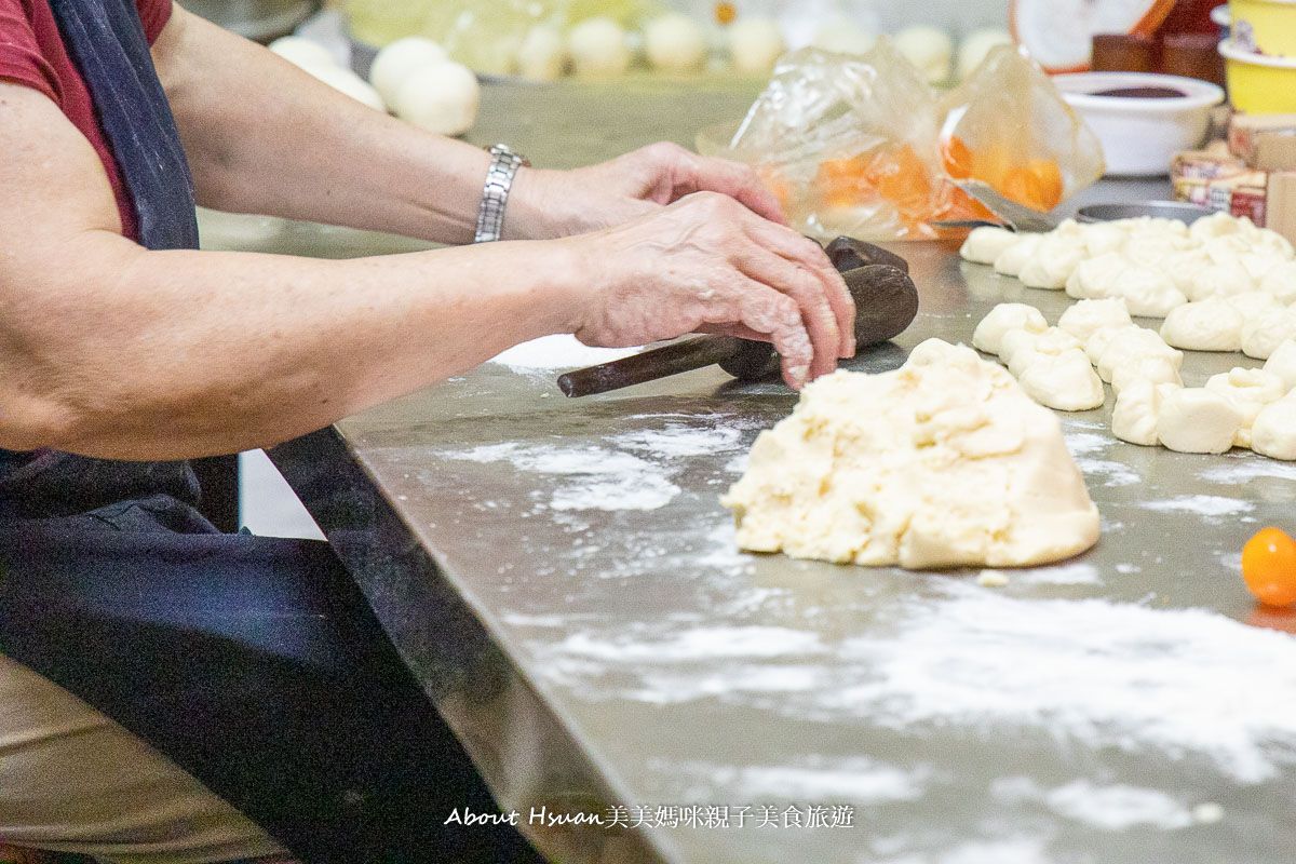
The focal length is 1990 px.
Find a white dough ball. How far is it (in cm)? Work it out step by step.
Location: (1062, 381)
Edge pixels: (1022, 370), (1102, 391)
Size in pixels = √((1102 - 1022)² + (391 - 370)²) = 83 px
Real size ≈ 4.3 cm
Depth = focal length × real size / size in pixels = 1990 × 4.3 / 83 = 103.1 cm
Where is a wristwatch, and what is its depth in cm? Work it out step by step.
Location: (497, 192)
Edge pixels: (484, 242), (508, 148)
Size in pixels = √((508 - 484)² + (242 - 148)²) = 97 px
Real size ≈ 6.0 cm
Depth = focal length × real size / size in pixels = 1990 × 6.0 / 97 = 123.1 cm
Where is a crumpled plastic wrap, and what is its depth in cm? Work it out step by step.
Location: (903, 143)
Edge pixels: (698, 143), (1094, 143)
Size in pixels = 1094 - 698 = 396 px
Real size ≈ 28.4 cm
Depth = focal length × real size / size in pixels = 1990 × 28.4 / 396 = 142.7 cm
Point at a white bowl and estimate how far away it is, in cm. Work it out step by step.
Location: (1141, 118)
Edge pixels: (1063, 97), (1205, 129)
Size in pixels = √((1205 - 1063)² + (129 - 97)²) = 146 px
Real size ≈ 11.6 cm
Depth = focal length × real size / size in pixels = 1990 × 11.6 / 146 = 158.1 cm
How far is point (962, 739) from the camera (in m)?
0.758
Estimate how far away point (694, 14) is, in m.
2.089
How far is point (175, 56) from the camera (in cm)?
119.6
